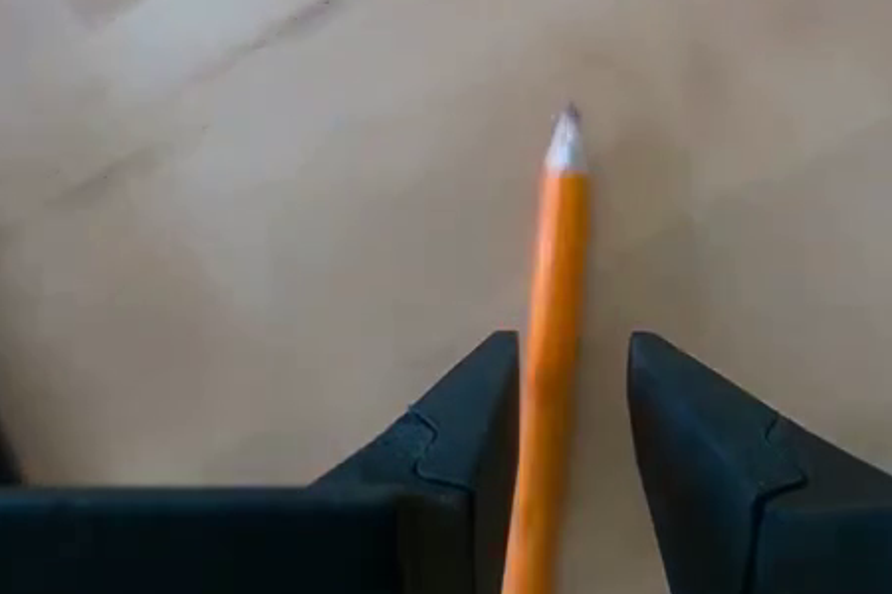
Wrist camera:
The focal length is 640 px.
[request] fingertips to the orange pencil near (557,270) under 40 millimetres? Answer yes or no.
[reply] yes
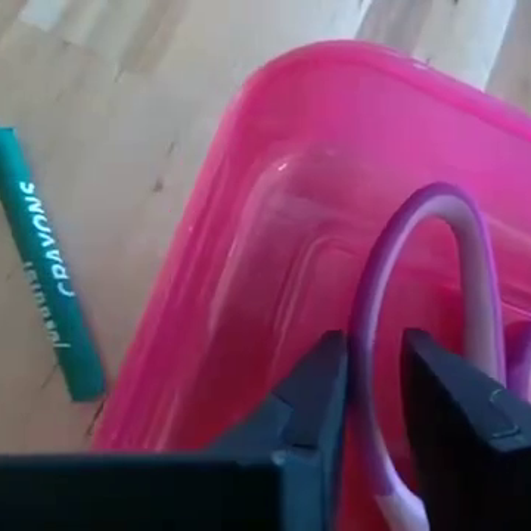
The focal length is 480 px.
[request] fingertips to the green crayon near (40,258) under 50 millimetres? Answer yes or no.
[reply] no
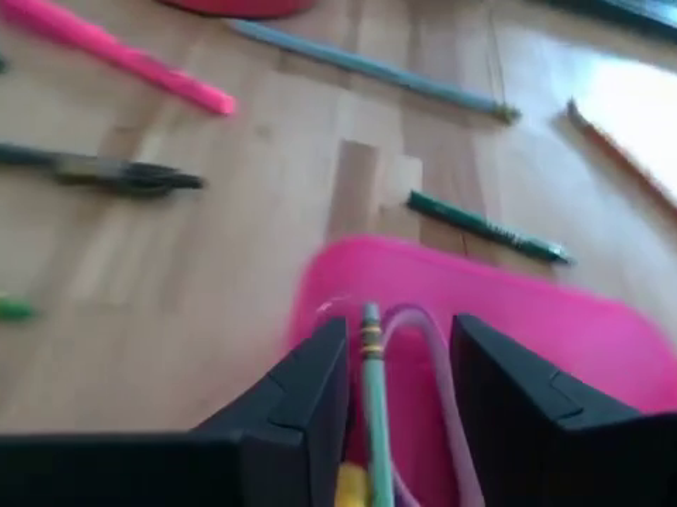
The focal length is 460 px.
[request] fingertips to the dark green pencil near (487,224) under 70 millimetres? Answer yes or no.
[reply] no
